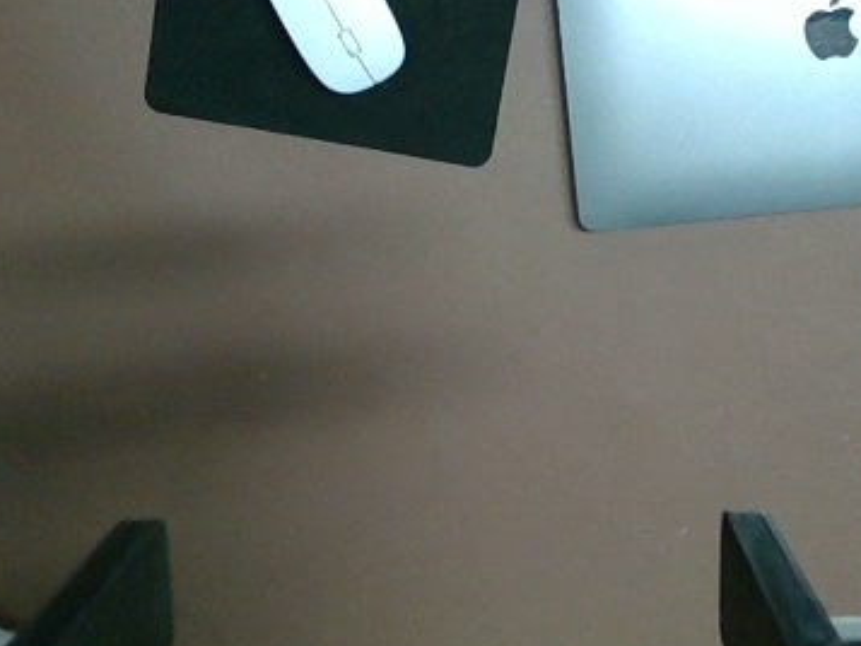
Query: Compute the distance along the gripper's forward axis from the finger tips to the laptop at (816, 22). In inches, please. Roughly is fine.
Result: 15 in.
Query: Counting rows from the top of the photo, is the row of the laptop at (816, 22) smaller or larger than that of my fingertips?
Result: Smaller.
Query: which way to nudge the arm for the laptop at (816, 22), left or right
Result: Right.
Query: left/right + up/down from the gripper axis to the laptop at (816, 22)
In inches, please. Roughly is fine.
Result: Right 7 in, up 5 in.
